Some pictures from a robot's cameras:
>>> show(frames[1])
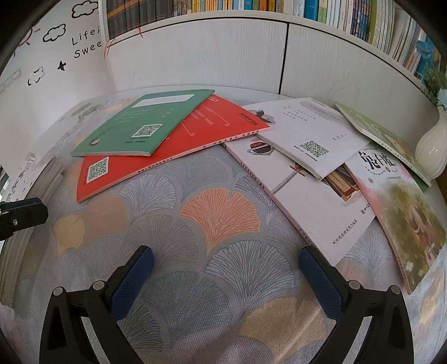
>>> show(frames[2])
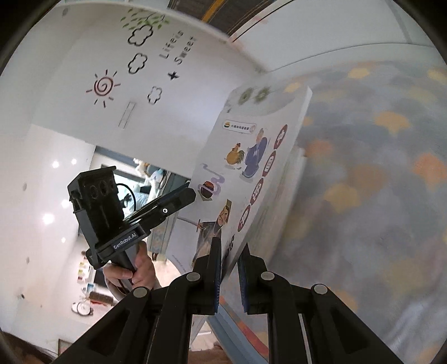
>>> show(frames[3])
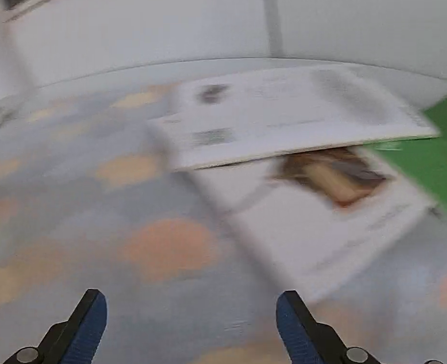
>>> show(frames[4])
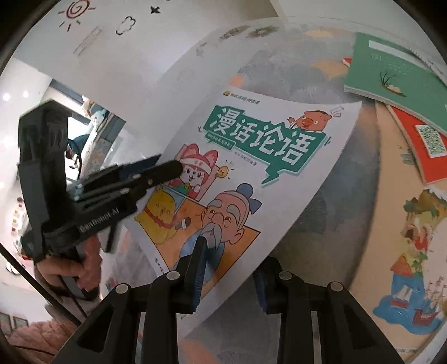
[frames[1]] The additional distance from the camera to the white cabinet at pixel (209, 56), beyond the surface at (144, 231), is 13.8 centimeters.
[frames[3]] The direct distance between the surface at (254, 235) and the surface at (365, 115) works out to 14.5 centimeters.
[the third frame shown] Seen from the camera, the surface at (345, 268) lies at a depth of 13.8 centimeters.
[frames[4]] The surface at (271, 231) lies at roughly 10.4 centimeters from the camera.
